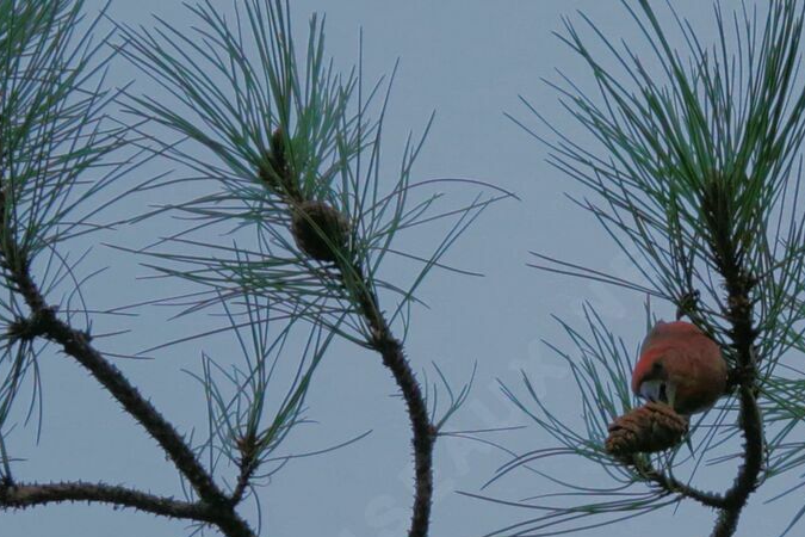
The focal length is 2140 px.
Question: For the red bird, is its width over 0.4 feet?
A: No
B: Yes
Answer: A

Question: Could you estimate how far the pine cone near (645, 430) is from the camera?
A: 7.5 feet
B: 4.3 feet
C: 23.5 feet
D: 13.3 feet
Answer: B

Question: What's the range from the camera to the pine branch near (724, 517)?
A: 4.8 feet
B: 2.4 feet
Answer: A

